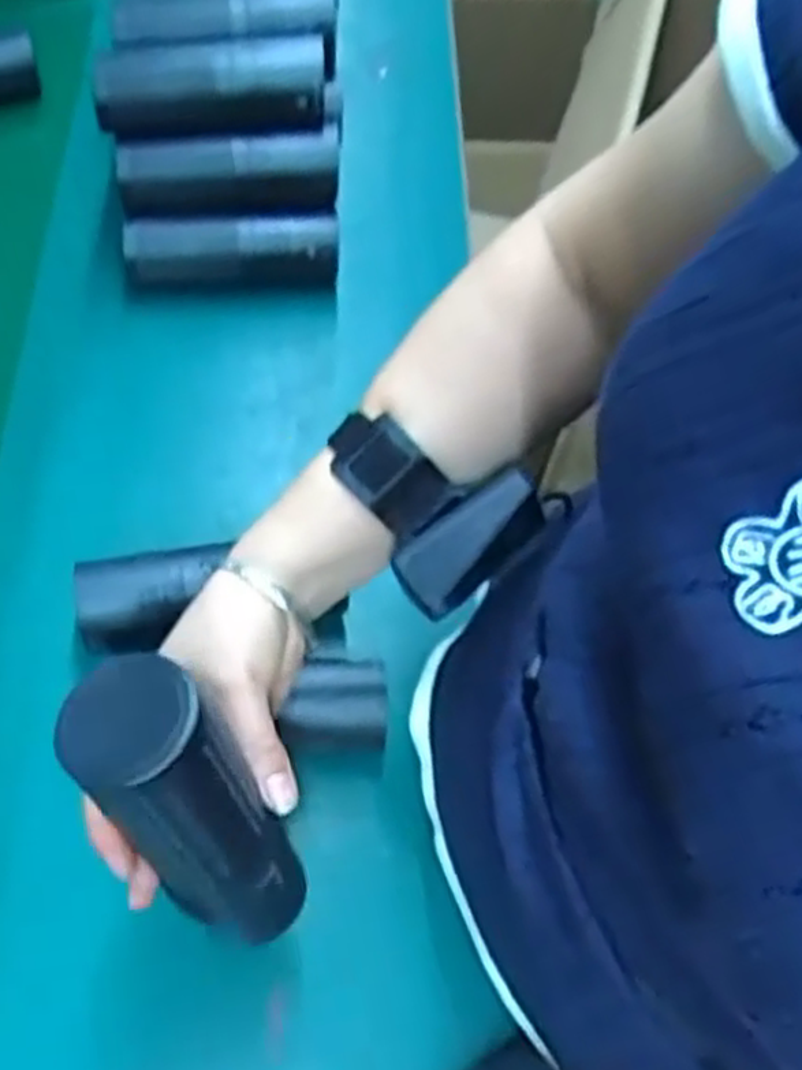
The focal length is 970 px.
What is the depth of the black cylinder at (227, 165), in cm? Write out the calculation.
Opposite edges: (116, 181), (340, 161)
Real size ≈ 16.5 cm
Size in the image = √((340 - 116)² + (181 - 161)²) = 225 px
Depth = focal length · real size / size in the image = 970 · 16.5 / 225 = 71.1 cm
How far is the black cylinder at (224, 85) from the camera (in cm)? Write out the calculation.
Opposite edges: (94, 96), (326, 80)
Real size ≈ 16.7 cm
Size in the image = √((326 - 94)² + (96 - 80)²) = 233 px
Depth = focal length · real size / size in the image = 970 · 16.7 / 233 = 69.5 cm
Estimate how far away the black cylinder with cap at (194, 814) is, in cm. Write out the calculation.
Opposite edges: (83, 676), (291, 926)
Real size ≈ 13.0 cm
Size in the image = √((291 - 83)² + (926 - 676)²) = 325 px
Depth = focal length · real size / size in the image = 970 · 13.0 / 325 = 38.8 cm
